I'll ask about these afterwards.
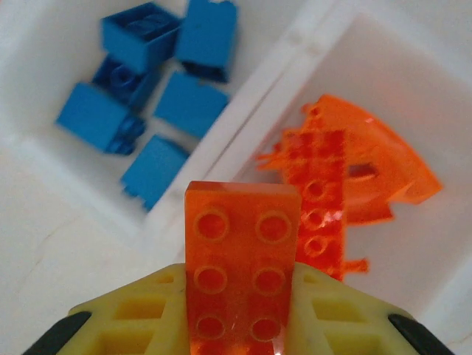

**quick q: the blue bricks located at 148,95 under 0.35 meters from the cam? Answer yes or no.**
Yes

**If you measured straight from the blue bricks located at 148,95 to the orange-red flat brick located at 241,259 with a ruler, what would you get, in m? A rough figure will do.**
About 0.16 meters

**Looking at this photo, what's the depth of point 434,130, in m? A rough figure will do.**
About 0.16 meters

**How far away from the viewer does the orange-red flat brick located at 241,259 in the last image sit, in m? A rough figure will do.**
About 0.08 meters

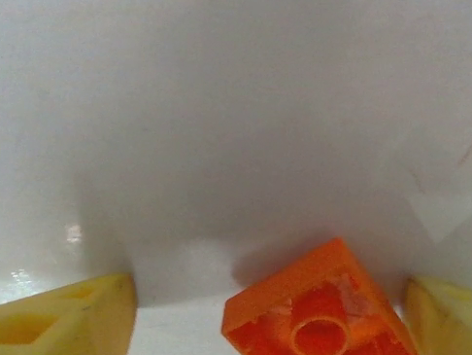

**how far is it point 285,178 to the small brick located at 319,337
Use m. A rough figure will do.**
About 0.04 meters

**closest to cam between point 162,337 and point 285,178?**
Point 285,178

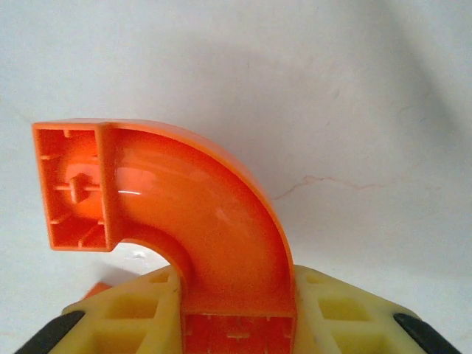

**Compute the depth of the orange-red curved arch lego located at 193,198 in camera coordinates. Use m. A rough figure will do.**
About 0.07 meters

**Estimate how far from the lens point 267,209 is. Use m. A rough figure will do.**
About 0.07 meters

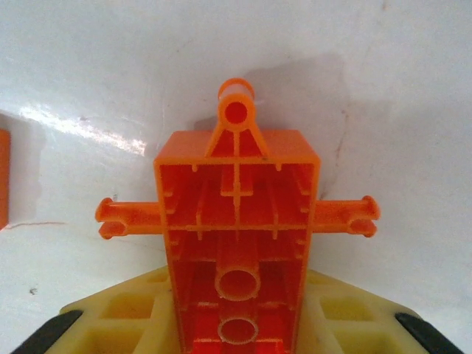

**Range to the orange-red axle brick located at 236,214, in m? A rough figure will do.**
About 0.06 meters

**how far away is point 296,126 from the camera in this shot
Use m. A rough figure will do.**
About 0.07 meters

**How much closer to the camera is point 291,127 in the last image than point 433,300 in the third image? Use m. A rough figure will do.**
0.05 meters

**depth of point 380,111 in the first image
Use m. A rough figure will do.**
About 0.18 meters

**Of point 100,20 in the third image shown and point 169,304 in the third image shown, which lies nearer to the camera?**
Point 169,304 in the third image shown

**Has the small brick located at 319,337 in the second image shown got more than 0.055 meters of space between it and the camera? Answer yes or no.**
Yes

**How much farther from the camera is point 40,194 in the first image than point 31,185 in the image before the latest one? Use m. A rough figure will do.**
0.09 meters

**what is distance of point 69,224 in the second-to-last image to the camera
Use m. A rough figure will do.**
About 0.07 meters

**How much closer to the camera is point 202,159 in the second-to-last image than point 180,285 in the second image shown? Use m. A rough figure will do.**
0.03 meters

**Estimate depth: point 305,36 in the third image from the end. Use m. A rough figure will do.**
About 0.07 meters

